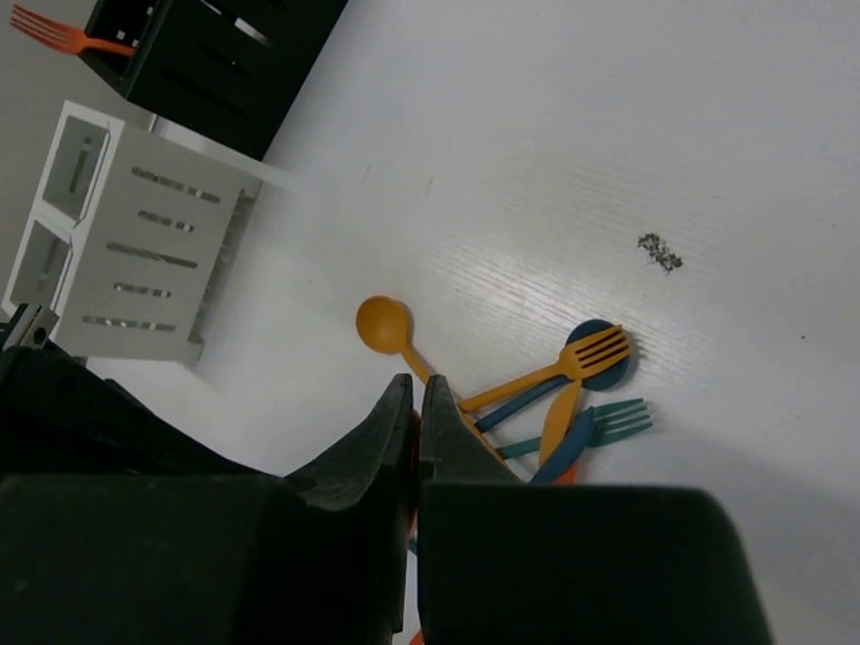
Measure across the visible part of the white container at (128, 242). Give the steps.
Physical span: about 18.6 cm
Edge pixels: (92, 356), (160, 138)
Span in pixels = sqrt((160 - 92)^2 + (356 - 138)^2) = 228 px
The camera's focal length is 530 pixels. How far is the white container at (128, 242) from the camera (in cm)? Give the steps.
Distance = focal length * physical span / span in pixels = 530 * 18.6 / 228 = 43.2 cm
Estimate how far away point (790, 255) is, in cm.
27.7
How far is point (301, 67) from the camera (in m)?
0.470
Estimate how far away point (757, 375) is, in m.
0.279
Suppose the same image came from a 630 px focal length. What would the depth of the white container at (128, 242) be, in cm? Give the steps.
Distance = focal length * physical span / span in pixels = 630 * 18.6 / 228 = 51.4 cm
